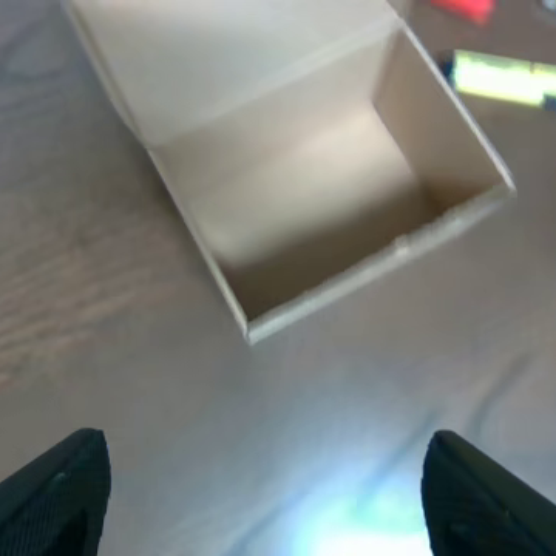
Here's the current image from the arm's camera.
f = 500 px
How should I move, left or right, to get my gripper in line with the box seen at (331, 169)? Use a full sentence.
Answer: To center on the box seen at (331, 169), the arm must translate right.
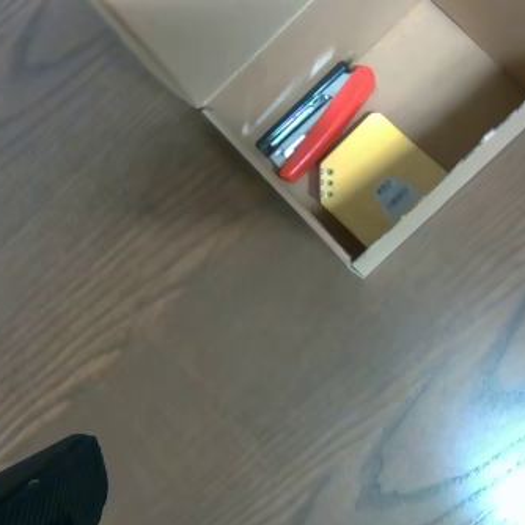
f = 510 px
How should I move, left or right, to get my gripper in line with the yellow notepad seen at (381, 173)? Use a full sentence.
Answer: To center on the yellow notepad seen at (381, 173), the arm must translate right.
